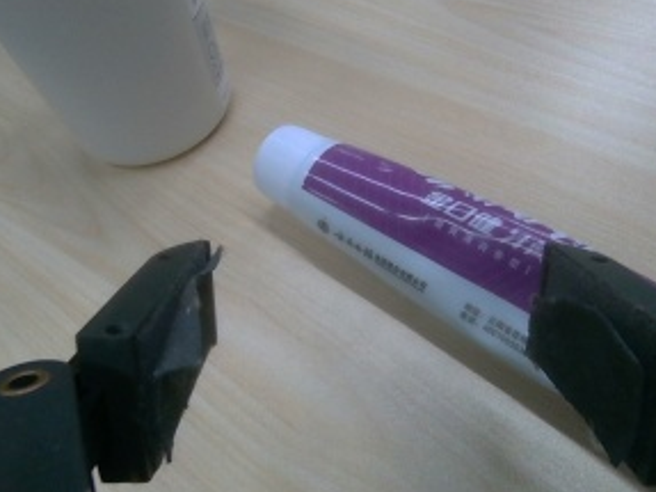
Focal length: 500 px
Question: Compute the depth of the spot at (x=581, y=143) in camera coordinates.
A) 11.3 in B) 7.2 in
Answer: B

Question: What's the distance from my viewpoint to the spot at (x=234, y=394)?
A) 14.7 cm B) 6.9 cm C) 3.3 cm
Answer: A

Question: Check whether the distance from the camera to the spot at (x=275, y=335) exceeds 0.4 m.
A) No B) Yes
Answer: A

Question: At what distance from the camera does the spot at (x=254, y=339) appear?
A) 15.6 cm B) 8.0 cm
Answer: A

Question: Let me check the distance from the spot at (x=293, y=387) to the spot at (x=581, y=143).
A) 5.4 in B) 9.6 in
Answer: A

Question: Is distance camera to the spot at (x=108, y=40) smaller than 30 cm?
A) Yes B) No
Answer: A

